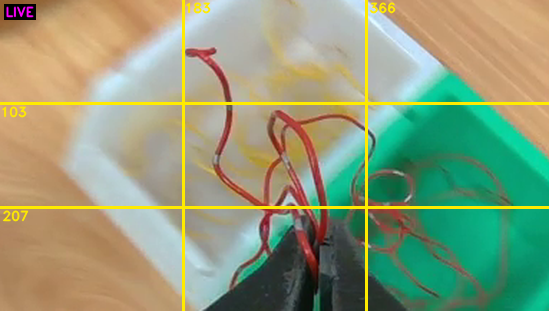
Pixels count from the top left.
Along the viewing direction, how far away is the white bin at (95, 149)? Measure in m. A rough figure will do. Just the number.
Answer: 0.35
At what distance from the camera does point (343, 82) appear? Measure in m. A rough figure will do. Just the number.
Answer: 0.39
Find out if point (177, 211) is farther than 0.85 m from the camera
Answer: no
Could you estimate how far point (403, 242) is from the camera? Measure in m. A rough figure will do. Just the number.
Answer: 0.37
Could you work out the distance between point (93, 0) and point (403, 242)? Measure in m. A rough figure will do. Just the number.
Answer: 0.26
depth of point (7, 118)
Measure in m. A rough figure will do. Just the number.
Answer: 0.41
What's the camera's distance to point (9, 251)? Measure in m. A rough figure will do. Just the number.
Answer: 0.38
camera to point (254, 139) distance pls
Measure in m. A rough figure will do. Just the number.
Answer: 0.39
